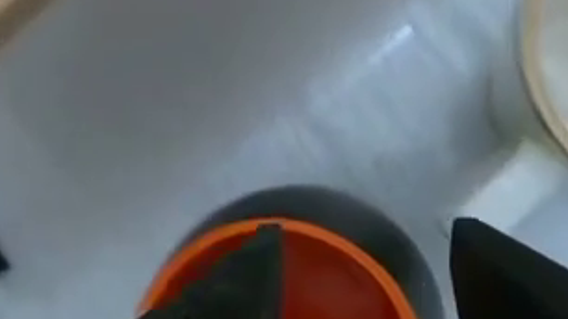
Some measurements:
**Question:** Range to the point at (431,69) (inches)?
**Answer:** 10.3 in

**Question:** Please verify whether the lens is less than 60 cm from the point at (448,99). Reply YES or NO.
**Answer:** YES

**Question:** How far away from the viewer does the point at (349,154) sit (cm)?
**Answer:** 26.7 cm

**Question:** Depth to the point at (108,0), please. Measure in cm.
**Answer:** 29.2 cm

